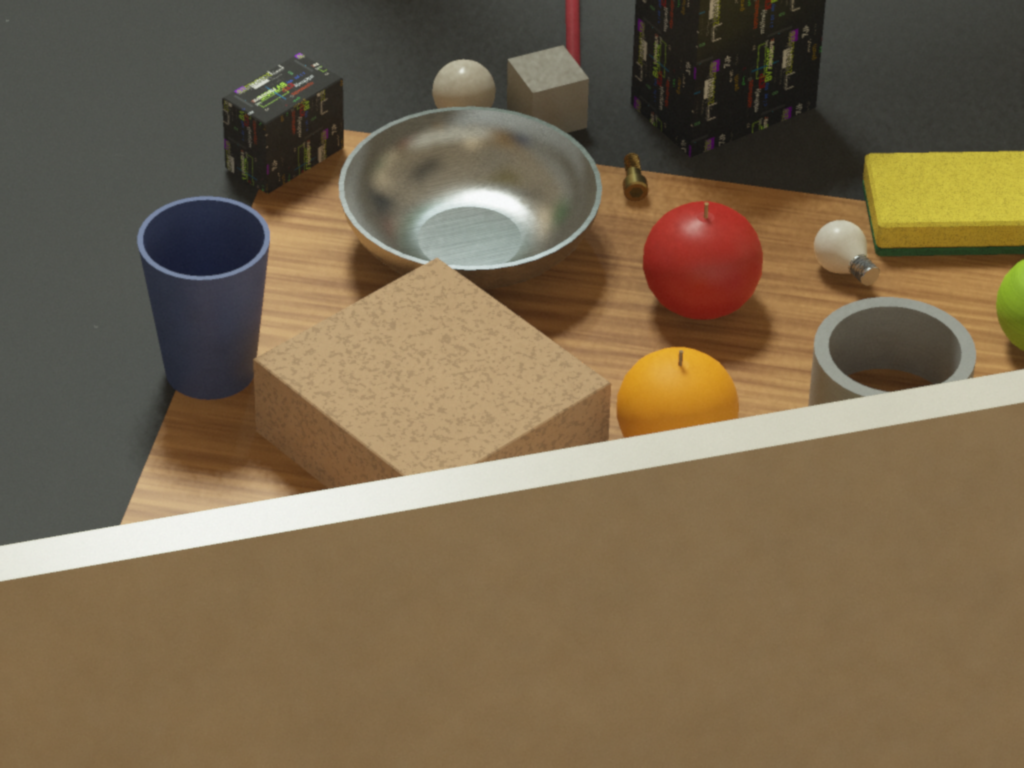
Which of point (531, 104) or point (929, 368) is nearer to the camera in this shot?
point (929, 368)

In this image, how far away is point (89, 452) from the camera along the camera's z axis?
2.055m

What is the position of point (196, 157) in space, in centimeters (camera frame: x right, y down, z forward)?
(-19.8, -14.2, 226.3)

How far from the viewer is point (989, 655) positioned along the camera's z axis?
1656mm

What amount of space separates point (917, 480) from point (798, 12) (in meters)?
0.734

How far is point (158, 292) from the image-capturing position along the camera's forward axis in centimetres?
203.7

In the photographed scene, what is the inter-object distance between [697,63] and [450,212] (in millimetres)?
178

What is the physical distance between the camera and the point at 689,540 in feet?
5.094

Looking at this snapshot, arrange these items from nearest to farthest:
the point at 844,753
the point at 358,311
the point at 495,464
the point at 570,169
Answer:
the point at 495,464
the point at 844,753
the point at 358,311
the point at 570,169

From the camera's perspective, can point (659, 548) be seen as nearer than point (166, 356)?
Yes

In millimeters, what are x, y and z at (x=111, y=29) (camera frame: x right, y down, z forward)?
(-262, -232, 2364)

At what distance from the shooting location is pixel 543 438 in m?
2.003

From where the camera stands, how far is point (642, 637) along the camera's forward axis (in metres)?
1.585

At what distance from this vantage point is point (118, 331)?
2135 millimetres

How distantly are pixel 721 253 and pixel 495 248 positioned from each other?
157mm

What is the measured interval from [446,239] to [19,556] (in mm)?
761

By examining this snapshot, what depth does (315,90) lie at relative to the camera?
2223 millimetres

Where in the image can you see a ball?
(463,85)
